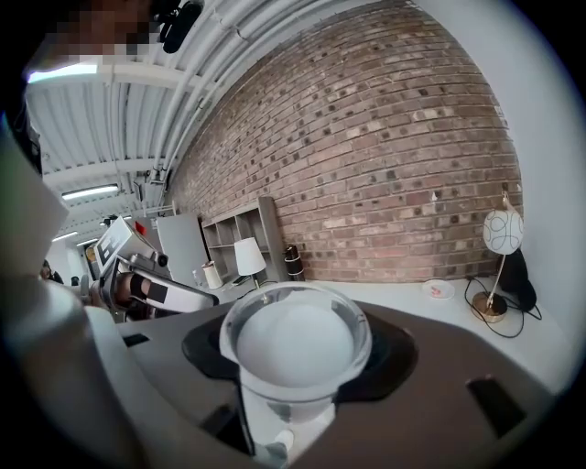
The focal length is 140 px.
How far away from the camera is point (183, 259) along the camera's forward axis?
4.425ft

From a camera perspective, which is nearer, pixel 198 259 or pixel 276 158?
pixel 276 158

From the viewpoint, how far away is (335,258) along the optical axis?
0.75 m

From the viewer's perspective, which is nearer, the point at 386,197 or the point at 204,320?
the point at 204,320

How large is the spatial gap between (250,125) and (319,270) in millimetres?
1146

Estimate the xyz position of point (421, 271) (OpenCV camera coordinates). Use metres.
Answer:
(0.602, 0.184, 0.511)

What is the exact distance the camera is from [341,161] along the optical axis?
0.61 meters

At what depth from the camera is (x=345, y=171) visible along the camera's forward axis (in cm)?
61.5

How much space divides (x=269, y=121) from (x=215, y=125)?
81.0cm

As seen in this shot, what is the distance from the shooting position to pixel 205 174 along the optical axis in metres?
1.35

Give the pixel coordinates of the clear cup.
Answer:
(295, 342)

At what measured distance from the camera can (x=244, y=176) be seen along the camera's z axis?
3.276ft

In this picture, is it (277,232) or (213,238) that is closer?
(277,232)

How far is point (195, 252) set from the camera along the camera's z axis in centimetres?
147.6

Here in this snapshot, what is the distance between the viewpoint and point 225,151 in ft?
3.50

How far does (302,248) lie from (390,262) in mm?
499

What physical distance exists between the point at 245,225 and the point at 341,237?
0.68 metres

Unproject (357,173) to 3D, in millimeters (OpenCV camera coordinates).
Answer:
(291, -278, 587)
